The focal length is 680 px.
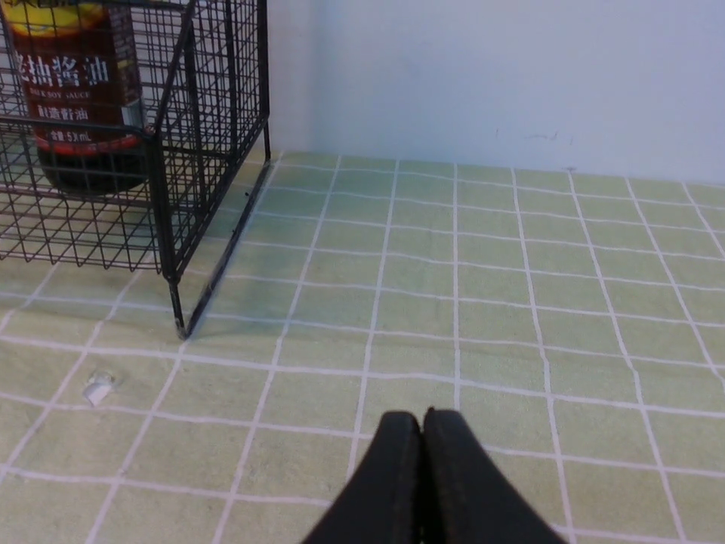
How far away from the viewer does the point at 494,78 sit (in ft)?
1.803

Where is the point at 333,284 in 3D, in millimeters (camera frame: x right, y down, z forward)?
(-19, 8, 439)

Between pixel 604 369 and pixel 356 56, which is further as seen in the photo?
pixel 356 56

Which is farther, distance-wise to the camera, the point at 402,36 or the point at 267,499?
the point at 402,36

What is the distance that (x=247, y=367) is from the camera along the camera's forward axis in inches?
14.67

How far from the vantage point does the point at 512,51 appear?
1.760 feet

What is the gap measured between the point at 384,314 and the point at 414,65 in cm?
23.7

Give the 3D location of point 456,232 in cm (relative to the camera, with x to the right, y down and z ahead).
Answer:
(6.9, -2.9, 49.9)

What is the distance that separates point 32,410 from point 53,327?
62mm

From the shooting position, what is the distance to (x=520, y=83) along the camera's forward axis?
0.550 metres

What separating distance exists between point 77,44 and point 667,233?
1.358 feet

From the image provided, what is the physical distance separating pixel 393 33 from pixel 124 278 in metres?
0.275

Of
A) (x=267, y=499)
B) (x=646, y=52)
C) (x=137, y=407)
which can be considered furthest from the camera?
(x=646, y=52)

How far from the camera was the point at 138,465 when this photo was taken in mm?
318

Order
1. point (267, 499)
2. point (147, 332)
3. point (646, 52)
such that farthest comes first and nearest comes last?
1. point (646, 52)
2. point (147, 332)
3. point (267, 499)

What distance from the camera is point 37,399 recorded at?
0.348 meters

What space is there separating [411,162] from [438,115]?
0.046 metres

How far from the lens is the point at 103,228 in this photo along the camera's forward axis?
1.566ft

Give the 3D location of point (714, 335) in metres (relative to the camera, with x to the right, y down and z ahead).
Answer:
(0.214, 0.039, 0.406)

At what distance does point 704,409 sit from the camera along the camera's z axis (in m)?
0.354

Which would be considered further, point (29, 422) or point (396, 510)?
point (29, 422)

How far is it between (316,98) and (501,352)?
29.2 cm

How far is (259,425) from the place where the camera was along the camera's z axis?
0.339m
